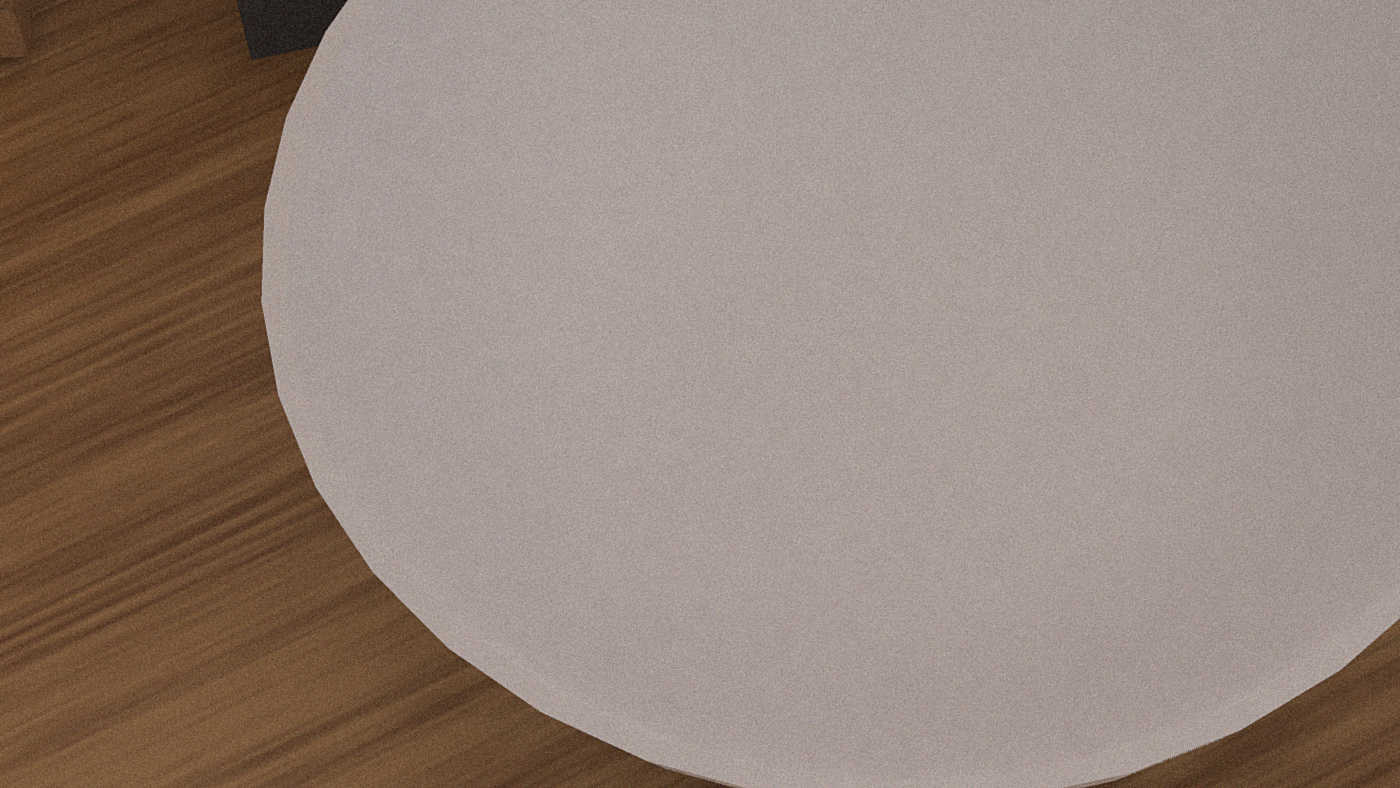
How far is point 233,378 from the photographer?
548mm

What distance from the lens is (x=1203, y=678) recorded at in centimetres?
49.4

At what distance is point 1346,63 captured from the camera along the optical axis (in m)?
0.531

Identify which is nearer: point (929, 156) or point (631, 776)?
point (631, 776)

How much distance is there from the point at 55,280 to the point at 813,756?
0.135m

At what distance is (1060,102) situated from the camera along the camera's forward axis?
0.554m

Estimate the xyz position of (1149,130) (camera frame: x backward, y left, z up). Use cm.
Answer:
(-54.9, -6.0, 3.5)

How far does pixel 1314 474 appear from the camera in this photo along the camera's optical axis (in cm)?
51.6

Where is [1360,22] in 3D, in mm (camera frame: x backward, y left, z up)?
(-529, -85, 48)

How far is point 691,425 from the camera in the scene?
1.758 ft

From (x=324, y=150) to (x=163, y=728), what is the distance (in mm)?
76

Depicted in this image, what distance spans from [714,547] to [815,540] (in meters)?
0.013

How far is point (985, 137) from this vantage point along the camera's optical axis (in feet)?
1.824

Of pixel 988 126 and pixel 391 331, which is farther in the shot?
pixel 988 126

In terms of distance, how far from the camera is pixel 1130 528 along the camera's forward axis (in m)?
0.524

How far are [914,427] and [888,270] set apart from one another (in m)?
0.025

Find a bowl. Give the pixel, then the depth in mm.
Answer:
[859,365], 539 mm
